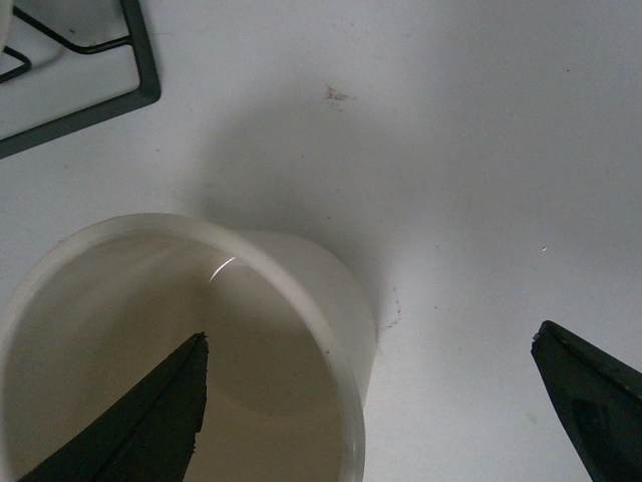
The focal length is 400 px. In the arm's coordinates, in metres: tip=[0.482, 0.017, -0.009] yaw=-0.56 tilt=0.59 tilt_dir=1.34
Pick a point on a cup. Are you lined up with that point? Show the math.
Cup: pixel (302, 291)
Spot straight below the gripper: (353, 335)
Gap right in the picture ≈ -0.008 m
Gap up in the picture ≈ 0.013 m
Picture right, in the arm's axes = (cos(yaw), sin(yaw)) = (cos(-0.56), sin(-0.56)) = (0.847, -0.531)
Picture up, in the arm's axes = (-sin(yaw), cos(yaw)) = (0.531, 0.847)
Move = gap right * picture right + gap up * picture up = -0.008 * (0.847, -0.531) + 0.013 * (0.531, 0.847) = (0.000, 0.015) m
New position = tip + move = (0.482, 0.017) + (0.000, 0.015) = (0.482, 0.032) m
Distance to move = sqrt(0.000^2 + 0.015^2) = 0.015 m
Lined up (within 0.02 m)? 0.015 < 0.02, so yes
